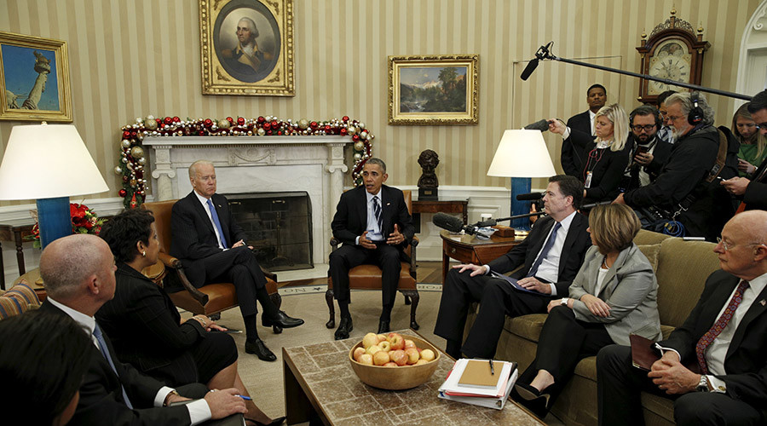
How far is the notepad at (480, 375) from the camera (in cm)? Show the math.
Endpoints: (462, 372), (500, 374)
Physical size ≈ 16.7 cm
Apparent size = √((500 − 462)² + (374 − 372)²) = 38 px
Focal length ≈ 550 px
Depth = focal length × physical size / apparent size = 550 × 16.7 / 38 = 241.7 cm
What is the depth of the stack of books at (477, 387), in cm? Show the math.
Endpoints: (447, 375), (513, 387)
Physical size ≈ 28.5 cm
Apparent size = √((513 − 447)² + (387 − 375)²) = 67 px
Depth = focal length × physical size / apparent size = 550 × 28.5 / 67 = 234.0 cm
